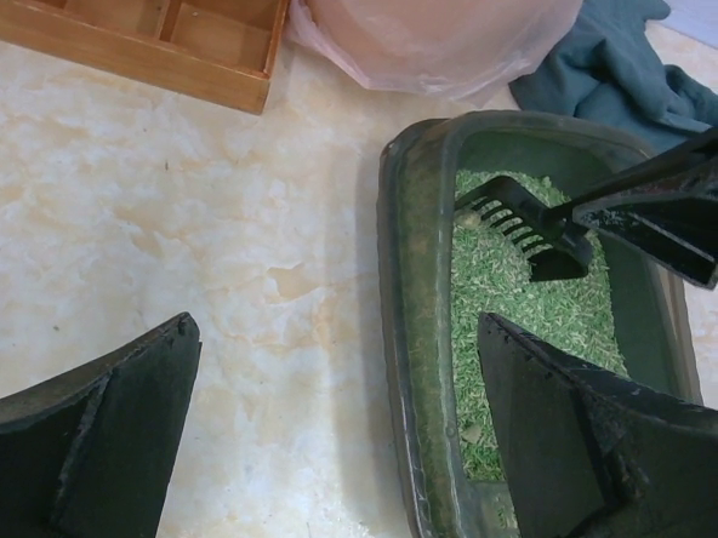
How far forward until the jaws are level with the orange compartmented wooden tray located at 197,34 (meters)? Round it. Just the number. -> 0.33
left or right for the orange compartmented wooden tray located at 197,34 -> left
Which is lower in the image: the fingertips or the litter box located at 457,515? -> the litter box located at 457,515
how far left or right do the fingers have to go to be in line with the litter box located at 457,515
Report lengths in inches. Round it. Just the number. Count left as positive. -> -3
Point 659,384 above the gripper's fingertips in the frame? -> no
